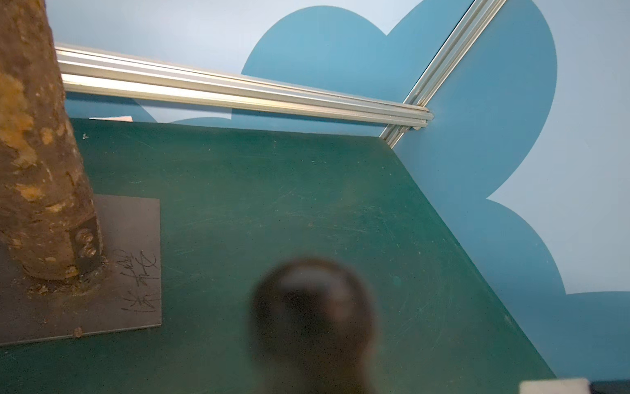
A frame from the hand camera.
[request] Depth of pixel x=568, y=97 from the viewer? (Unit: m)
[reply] 0.464 m, roughly.
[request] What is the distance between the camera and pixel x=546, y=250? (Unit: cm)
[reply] Approximately 48.6 cm.
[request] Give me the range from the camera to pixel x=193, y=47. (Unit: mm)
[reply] I'd estimate 376 mm.
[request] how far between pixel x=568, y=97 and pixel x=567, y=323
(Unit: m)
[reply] About 0.355 m, straight-line.
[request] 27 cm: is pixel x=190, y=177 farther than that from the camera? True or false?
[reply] true
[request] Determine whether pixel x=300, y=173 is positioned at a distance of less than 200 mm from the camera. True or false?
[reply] false
